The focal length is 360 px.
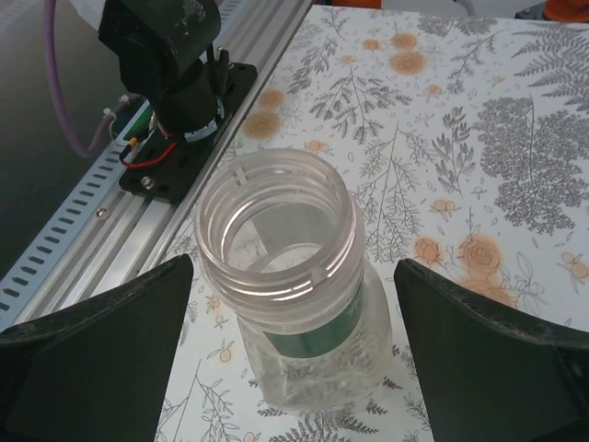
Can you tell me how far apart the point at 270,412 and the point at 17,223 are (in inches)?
12.11

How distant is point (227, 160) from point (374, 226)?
6.30 inches

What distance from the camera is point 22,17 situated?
22.87 inches

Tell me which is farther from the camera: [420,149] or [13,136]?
[13,136]

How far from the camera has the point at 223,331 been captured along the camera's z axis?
0.891 feet

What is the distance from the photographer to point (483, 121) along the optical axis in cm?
34.8

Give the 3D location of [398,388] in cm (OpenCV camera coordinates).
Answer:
(6.8, 11.1, 23.7)

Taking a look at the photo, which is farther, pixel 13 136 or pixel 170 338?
pixel 13 136

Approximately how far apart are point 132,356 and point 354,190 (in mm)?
255

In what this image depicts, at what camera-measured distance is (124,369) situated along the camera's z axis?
93mm

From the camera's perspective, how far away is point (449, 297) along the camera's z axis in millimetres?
100

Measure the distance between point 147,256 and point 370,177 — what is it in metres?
0.210

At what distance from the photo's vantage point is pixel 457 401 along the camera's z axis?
0.093 metres

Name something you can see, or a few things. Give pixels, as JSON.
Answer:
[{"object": "clear bottle", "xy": [294, 322]}]

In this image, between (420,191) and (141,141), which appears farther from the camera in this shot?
(141,141)

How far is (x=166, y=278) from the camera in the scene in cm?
12.2

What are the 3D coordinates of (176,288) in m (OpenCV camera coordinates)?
(-0.044, 0.025, 0.133)

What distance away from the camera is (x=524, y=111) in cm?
34.8
